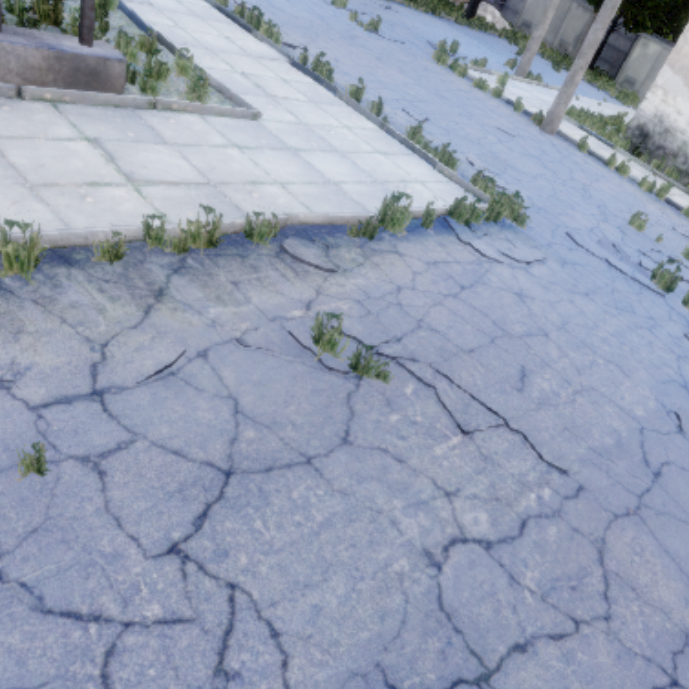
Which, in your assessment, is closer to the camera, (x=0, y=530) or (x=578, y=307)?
(x=0, y=530)

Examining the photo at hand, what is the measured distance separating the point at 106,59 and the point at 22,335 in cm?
501

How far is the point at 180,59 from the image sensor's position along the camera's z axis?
1011 cm

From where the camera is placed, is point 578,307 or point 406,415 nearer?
point 406,415

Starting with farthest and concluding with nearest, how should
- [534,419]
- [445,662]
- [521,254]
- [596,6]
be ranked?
[596,6] > [521,254] > [534,419] > [445,662]

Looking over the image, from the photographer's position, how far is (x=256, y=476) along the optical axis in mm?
4256

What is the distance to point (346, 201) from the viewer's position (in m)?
8.54

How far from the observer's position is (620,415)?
6330 millimetres

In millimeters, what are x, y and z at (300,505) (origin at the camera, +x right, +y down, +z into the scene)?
(-280, 1140, 4155)

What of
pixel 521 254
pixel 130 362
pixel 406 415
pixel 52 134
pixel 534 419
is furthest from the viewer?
pixel 521 254

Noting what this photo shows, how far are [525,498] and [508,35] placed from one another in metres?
37.8

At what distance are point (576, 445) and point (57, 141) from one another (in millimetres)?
6603

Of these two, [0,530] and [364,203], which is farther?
[364,203]

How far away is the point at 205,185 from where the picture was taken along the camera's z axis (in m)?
7.54

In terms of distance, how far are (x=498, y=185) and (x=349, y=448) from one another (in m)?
8.30

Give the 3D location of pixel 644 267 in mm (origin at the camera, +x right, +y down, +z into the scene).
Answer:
(5793, -1478, 10601)

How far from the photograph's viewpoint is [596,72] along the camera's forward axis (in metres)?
38.2

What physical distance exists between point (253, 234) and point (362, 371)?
2311 millimetres

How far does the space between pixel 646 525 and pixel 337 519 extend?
299cm

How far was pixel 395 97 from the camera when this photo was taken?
47.1 feet

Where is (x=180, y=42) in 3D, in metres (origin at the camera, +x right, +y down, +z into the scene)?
(-2.93, -5.57, 11.75)

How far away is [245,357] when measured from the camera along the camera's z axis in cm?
524

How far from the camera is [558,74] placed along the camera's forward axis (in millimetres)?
31775
